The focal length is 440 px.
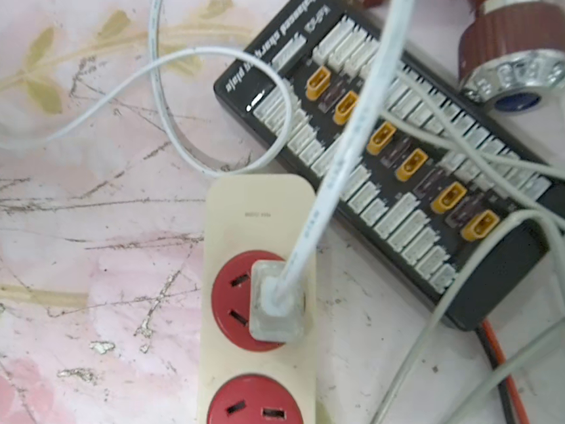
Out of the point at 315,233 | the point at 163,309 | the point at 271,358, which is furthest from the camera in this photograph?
the point at 163,309

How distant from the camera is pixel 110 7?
231mm

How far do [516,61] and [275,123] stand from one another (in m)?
0.09

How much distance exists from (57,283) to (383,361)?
0.523ft

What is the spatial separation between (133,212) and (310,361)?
108 millimetres

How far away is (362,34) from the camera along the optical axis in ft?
0.67

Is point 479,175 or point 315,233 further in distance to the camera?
point 479,175

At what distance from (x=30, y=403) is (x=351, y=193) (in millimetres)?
182

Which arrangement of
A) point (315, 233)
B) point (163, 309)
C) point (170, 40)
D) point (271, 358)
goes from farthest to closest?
point (170, 40), point (163, 309), point (271, 358), point (315, 233)

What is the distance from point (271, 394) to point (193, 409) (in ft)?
0.17

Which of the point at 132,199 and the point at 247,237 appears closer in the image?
the point at 247,237

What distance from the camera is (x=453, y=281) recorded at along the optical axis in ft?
0.62

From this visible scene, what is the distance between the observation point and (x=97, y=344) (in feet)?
0.67

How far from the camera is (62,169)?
0.717 feet

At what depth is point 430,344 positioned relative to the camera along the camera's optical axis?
0.20 meters

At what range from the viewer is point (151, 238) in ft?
0.70

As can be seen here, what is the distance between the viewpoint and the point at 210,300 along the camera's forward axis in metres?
0.18

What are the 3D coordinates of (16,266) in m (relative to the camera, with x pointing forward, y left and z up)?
(0.212, 0.141, -0.027)

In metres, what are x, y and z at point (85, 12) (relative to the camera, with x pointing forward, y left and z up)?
(0.231, 0.111, 0.105)

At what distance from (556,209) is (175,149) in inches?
6.36

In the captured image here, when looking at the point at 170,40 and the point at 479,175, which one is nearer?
the point at 479,175

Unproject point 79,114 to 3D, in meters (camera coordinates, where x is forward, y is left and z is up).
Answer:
(0.223, 0.111, 0.050)

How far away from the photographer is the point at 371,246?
7.72 inches
